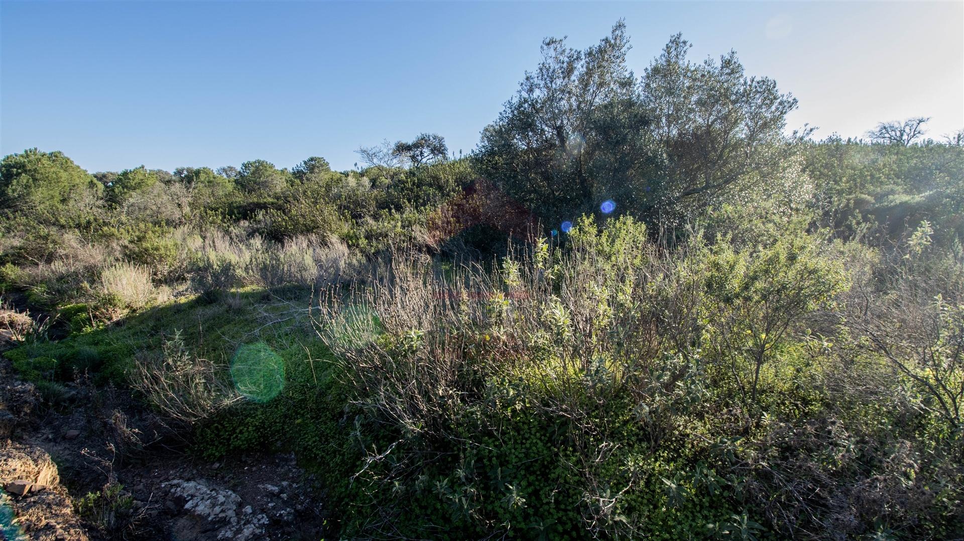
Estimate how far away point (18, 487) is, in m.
2.604
